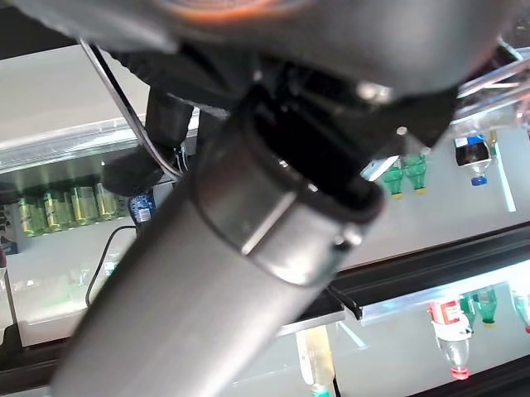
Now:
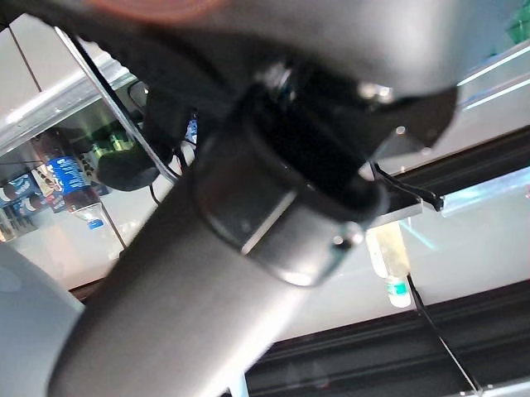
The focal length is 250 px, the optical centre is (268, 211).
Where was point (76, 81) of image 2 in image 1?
[28, 142]
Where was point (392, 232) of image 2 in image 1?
[321, 335]
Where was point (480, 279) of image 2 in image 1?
[398, 385]
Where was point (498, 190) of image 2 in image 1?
[404, 306]
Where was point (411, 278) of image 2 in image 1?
[336, 382]
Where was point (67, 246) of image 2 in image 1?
out of view
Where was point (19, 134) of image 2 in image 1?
out of view
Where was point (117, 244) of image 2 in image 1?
[8, 315]
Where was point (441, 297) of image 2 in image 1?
out of view
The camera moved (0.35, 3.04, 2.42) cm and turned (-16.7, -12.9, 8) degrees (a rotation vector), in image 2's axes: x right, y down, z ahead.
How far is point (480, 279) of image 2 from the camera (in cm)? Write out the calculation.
In image 1: (398, 385)
Lens distortion: small
Corrected for the turn = (398, 385) rotated by (16.7, 12.9, -8) degrees = (474, 288)
Shift in y = 288 − 279 = 9 px, too small to triangulate
Estimated depth ≈ 65.2 cm
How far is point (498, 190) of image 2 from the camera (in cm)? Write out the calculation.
In image 1: (404, 306)
Lens distortion: small
Corrected for the turn = (404, 306) rotated by (16.7, 12.9, -8) degrees = (486, 212)
Shift in y = 212 − 190 = 22 px
Pixels from centre = 212 − 211 = 1 px
Depth = (focal length × move down − pixels from centre × move ahead) ÷ shift = (250 × 3.04 − 1 × 2.42) ÷ 22 = (760 − 2.42) ÷ 22 = 757.58 ÷ 22 = 34.4 cm
